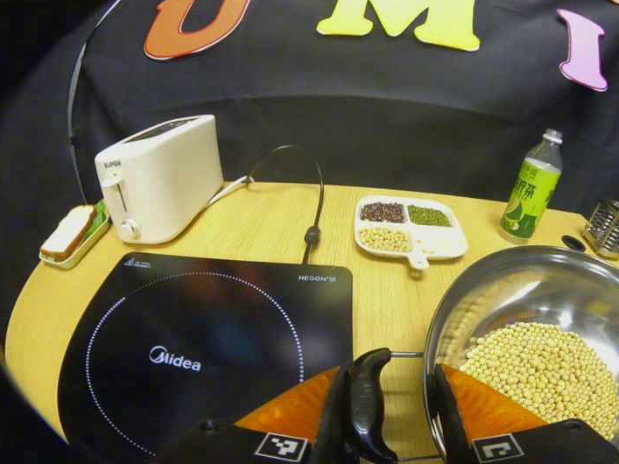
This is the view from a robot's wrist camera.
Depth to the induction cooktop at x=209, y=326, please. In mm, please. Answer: approximately 198mm
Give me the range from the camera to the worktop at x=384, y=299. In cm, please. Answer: approximately 25.2cm
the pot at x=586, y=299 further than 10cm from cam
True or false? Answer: true
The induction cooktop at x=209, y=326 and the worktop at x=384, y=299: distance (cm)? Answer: approximately 16.2cm
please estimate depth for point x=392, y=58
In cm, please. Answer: approximately 44.1cm
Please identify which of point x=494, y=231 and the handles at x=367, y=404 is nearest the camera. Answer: the handles at x=367, y=404
